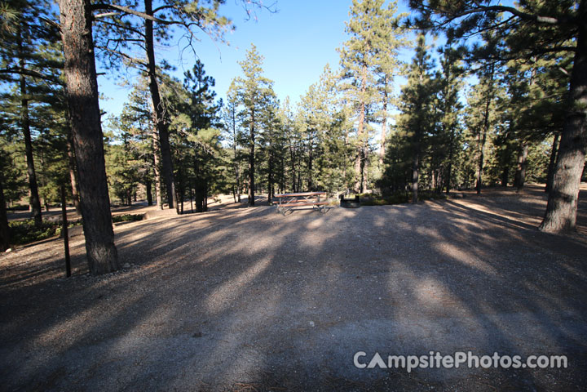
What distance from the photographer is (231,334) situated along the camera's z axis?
112 inches

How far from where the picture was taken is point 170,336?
2.82 metres

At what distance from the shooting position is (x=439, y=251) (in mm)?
5430

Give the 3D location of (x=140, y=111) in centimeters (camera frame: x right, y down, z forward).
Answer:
(-1246, -688, 1780)

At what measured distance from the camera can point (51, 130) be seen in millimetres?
13547

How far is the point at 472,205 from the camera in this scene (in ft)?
42.9

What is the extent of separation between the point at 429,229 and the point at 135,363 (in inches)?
313

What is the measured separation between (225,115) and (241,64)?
1134cm

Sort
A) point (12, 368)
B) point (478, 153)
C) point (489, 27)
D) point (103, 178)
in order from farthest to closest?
point (478, 153) > point (489, 27) > point (103, 178) > point (12, 368)

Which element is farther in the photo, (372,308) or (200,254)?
(200,254)

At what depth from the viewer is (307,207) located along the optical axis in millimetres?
12023

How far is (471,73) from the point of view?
7.74m

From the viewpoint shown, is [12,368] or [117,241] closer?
[12,368]

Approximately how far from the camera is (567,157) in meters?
6.47

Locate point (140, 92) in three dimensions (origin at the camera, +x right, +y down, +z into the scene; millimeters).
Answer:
(-13278, -8958, 18969)

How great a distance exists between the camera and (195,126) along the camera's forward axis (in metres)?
20.3

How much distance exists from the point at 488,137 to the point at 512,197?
2042 centimetres

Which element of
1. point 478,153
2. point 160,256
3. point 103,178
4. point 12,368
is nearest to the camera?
point 12,368

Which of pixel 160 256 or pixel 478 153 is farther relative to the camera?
pixel 478 153

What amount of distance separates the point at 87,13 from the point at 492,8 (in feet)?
33.9

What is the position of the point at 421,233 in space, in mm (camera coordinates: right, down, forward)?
(4003, 1164, 6852)

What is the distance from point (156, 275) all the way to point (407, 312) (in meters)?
4.72

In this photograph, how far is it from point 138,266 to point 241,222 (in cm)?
420
